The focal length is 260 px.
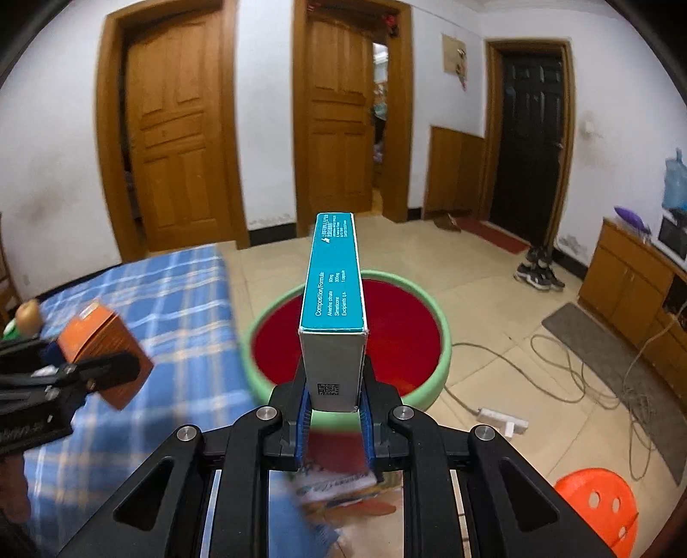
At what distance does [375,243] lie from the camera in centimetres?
181.1

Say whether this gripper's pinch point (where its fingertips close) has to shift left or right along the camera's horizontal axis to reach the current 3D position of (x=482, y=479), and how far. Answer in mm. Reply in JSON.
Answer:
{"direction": "right", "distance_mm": 34}

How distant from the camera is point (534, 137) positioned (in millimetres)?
1561

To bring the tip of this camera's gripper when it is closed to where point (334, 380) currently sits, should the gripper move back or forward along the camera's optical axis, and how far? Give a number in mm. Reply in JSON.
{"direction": "back", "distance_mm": 46}

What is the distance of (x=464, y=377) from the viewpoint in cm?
83.6

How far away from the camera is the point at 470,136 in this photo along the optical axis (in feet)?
6.195

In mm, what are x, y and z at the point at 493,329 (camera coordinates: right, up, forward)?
(699, -158, 1043)

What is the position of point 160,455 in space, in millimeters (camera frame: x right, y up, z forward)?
(-46, -42, 48)

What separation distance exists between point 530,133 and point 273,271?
8.124ft

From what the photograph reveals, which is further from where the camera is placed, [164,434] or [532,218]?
[532,218]

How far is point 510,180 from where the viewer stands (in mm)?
1993

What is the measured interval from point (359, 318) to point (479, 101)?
2801 millimetres

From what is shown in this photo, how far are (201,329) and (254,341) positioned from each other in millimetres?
65

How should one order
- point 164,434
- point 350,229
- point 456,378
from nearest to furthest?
point 350,229 < point 164,434 < point 456,378

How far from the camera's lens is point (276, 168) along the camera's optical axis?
61.20 inches

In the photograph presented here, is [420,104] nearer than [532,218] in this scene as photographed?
Yes

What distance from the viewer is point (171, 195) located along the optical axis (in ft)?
5.205

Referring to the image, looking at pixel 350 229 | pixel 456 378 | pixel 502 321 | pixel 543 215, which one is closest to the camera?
pixel 350 229

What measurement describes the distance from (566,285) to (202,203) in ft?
8.785

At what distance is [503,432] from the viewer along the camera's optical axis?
596mm

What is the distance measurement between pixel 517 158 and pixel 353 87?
1.613 m

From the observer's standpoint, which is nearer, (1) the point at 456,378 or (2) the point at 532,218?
(1) the point at 456,378

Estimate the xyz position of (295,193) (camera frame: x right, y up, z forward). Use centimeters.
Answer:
(-29.0, 68.6, 171.0)

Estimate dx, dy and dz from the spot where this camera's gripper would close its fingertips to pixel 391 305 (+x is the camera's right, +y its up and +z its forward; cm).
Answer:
(7.5, 1.9, 24.6)

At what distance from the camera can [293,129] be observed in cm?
145.7

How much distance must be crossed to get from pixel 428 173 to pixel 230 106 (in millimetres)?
1632

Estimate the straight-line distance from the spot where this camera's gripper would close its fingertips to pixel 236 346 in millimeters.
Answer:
161
